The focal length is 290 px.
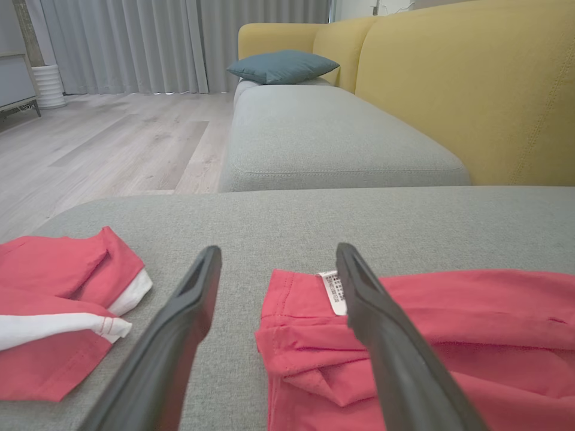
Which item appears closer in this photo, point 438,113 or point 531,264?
point 531,264

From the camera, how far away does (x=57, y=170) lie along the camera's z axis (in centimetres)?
142.4

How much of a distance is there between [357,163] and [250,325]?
485mm

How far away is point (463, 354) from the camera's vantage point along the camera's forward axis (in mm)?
185

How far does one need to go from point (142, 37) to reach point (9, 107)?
1.65 metres

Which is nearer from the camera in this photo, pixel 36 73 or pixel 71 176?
pixel 71 176

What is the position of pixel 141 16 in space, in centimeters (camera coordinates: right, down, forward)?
(-155.4, -212.0, 306.4)

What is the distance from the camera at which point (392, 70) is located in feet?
3.74

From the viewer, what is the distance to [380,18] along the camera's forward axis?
1.38m

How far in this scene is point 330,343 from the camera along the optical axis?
0.18 meters

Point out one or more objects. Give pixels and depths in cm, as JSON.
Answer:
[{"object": "blue cushion", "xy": [283, 64], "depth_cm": 158.7}, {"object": "yellow backrest", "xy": [493, 90], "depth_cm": 65.2}]

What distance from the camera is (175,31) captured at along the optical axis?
124.57 inches

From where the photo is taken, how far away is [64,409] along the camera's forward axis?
16.6 cm

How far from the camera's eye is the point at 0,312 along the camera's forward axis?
0.18 m

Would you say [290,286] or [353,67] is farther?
[353,67]

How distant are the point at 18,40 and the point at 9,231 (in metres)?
2.60

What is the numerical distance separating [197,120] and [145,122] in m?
0.40

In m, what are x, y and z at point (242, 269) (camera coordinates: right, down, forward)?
(-0.042, 0.052, 0.274)
